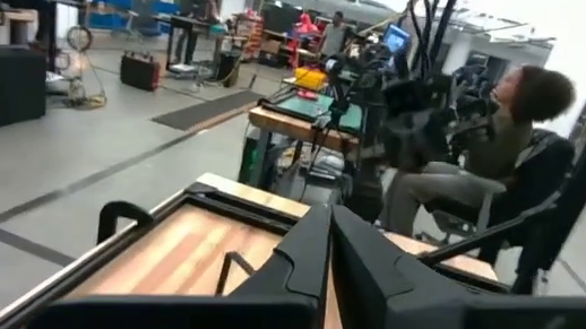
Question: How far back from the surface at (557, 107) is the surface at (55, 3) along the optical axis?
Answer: 2.1m

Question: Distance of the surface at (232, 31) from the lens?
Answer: 5.6m

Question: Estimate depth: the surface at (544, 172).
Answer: 1.7m

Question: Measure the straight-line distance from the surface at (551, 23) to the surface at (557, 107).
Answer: 3.6m

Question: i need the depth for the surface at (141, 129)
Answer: 3.8m

